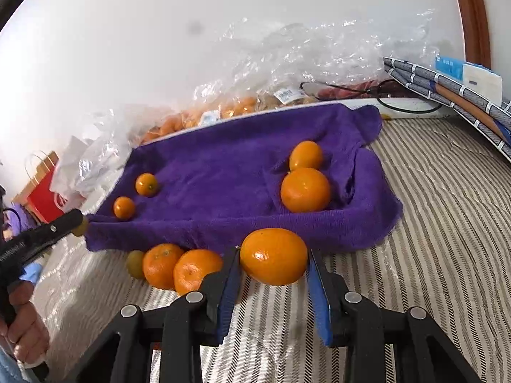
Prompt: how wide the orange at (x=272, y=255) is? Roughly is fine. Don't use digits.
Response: Thirty-five millimetres.

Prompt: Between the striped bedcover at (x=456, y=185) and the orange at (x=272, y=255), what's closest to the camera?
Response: The orange.

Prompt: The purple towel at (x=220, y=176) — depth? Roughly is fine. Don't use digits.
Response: Two hundred sixty-eight millimetres.

